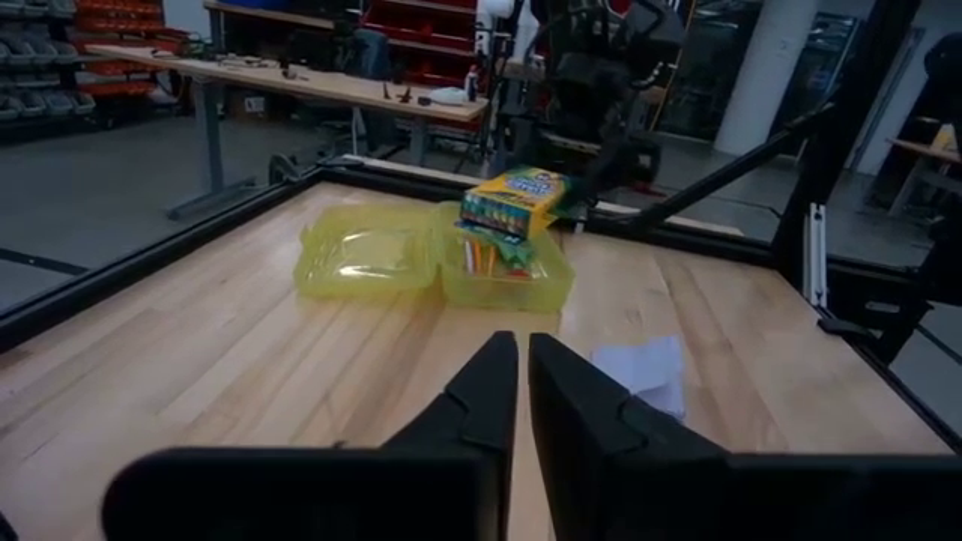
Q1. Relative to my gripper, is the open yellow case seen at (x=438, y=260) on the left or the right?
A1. Left, I think.

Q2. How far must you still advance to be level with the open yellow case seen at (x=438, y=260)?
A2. 40.5 cm.

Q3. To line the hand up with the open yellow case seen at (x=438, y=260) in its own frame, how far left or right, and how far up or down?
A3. The gripper should go 6.2 cm left and 11.0 cm down.

